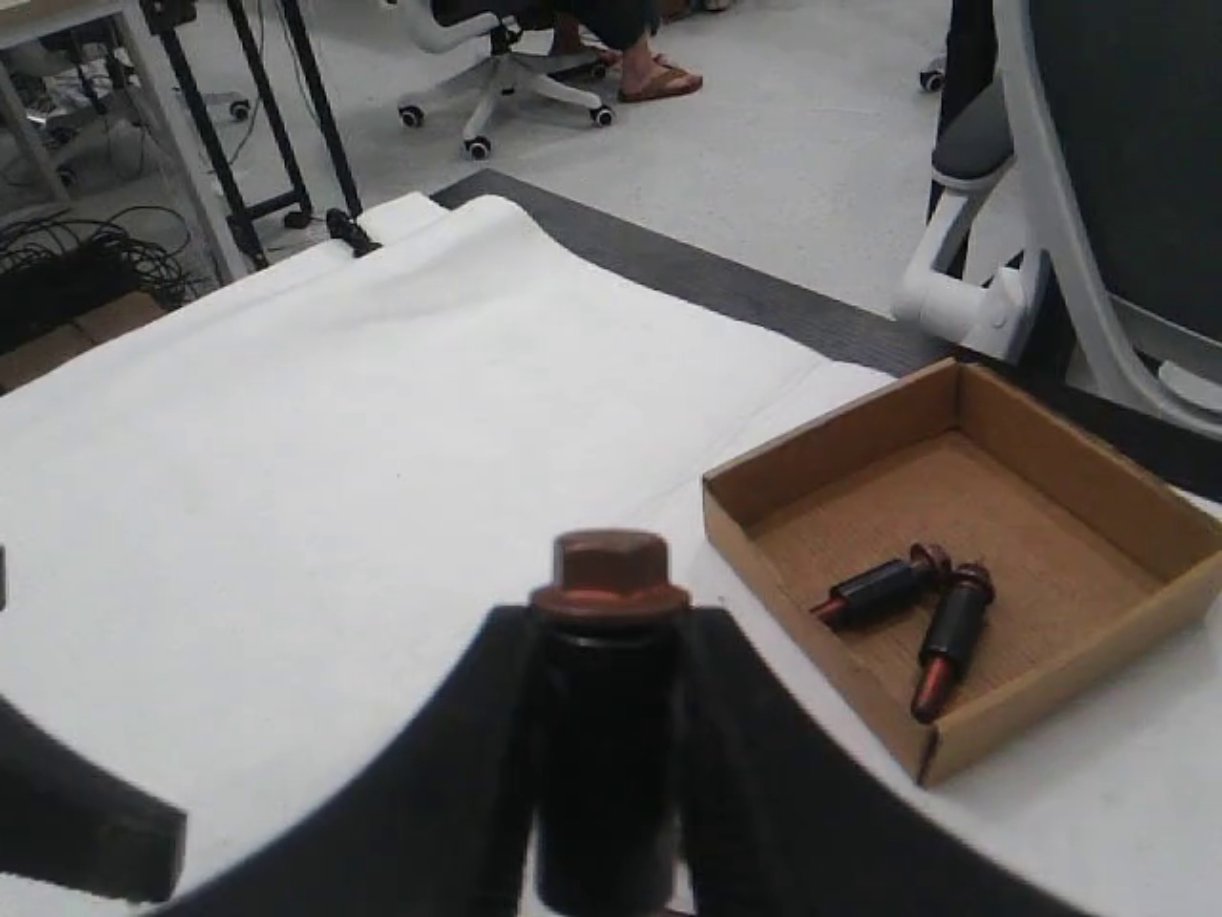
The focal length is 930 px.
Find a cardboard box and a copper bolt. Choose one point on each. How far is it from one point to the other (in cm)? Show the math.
Cardboard box: pixel (1104, 562), depth ≈ 41.8 cm
Copper bolt: pixel (613, 572), depth ≈ 10.9 cm
Gap across the image ≈ 22.4 cm
Depth gap = 41.8 − 10.9 = 30.9 cm
Straight-line distance = √(gap across the image² + depth gap²) = √(22.4² + 30.9²) = 38.2 cm
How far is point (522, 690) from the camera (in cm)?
9.5
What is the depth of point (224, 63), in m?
3.274
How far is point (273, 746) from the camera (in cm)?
39.2
